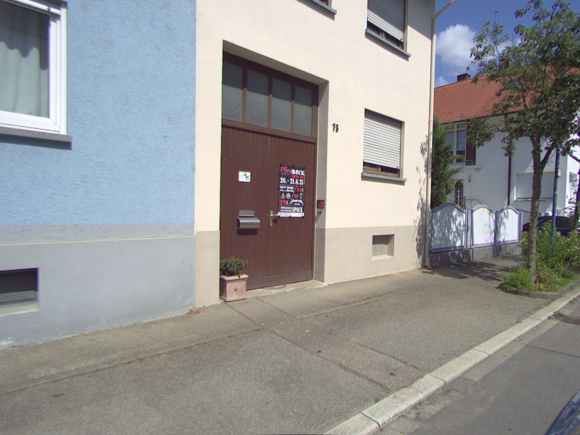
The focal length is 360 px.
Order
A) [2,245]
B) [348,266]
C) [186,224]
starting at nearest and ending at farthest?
1. [2,245]
2. [186,224]
3. [348,266]

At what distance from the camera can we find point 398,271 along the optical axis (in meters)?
7.87

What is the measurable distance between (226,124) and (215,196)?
110cm

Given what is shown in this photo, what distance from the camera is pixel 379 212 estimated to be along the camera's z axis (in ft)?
24.5

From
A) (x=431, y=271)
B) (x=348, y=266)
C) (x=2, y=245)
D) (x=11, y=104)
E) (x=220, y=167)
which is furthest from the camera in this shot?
(x=431, y=271)

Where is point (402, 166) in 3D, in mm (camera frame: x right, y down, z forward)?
(2560, -1124, 8093)

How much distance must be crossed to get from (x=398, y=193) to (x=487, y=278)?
2606 mm

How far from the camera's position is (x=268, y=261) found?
5.93 metres

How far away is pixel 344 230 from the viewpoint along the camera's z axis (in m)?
6.75

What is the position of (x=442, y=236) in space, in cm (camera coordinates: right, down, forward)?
(400, 48, 934)

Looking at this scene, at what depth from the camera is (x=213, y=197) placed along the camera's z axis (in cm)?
493

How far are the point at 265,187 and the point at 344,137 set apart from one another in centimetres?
190

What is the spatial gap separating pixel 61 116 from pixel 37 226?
111cm

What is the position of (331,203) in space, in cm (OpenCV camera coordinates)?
(75, -24, 650)

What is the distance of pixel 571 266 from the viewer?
788 cm

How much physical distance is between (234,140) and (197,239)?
159 cm

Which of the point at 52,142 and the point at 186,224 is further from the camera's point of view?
the point at 186,224

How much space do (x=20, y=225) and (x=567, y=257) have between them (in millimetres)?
10892

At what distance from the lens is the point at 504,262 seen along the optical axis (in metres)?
10.1

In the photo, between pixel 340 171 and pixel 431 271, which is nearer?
pixel 340 171

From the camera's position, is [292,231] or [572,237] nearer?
[292,231]

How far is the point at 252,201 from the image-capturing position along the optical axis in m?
5.68

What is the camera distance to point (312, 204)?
658 centimetres
